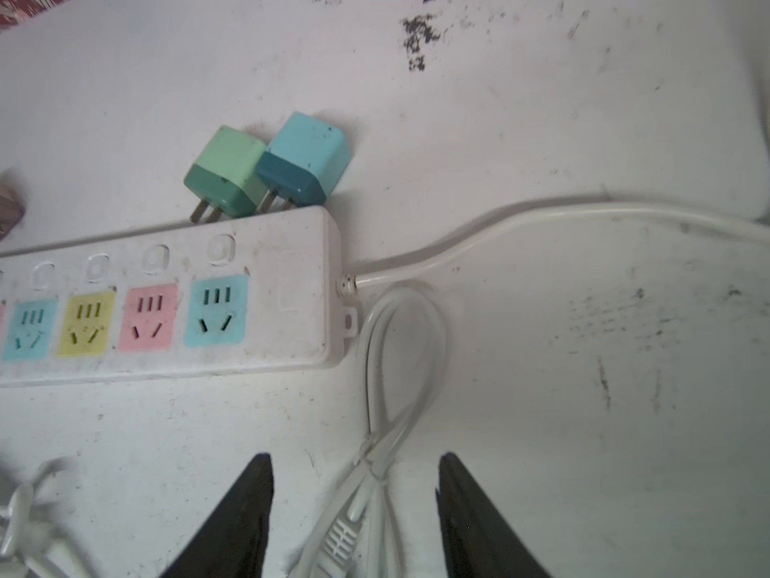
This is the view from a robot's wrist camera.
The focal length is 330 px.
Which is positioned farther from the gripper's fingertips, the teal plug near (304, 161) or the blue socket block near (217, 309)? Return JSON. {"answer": "teal plug"}
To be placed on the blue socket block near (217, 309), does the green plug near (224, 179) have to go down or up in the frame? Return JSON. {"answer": "down"}
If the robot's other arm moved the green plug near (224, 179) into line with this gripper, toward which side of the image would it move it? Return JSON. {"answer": "right"}
